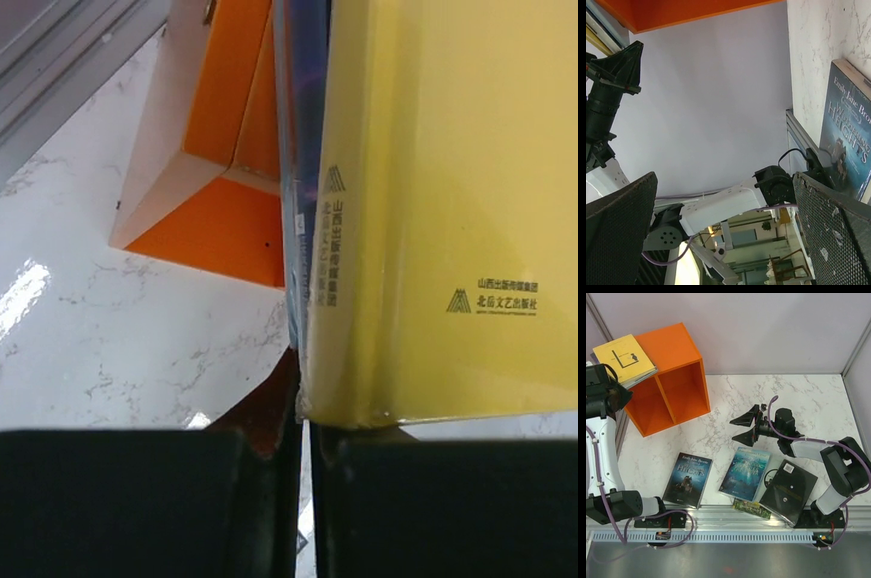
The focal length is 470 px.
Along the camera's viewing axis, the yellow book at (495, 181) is 3.8 inches out.
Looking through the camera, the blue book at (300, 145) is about 4.0 inches away.
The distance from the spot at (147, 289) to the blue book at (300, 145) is 14.4 inches.
